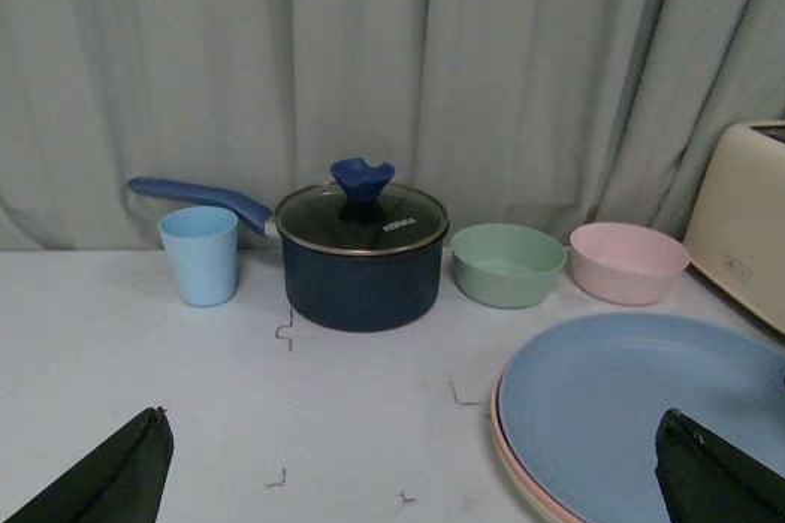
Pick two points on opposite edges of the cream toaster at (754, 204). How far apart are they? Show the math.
Actual size ≈ 20.0 cm
Endpoints: (754, 121), (754, 314)
Size in the image = 314 − 121 = 193 px
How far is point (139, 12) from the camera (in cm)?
53.3
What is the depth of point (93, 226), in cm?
67.2
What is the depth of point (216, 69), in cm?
56.8
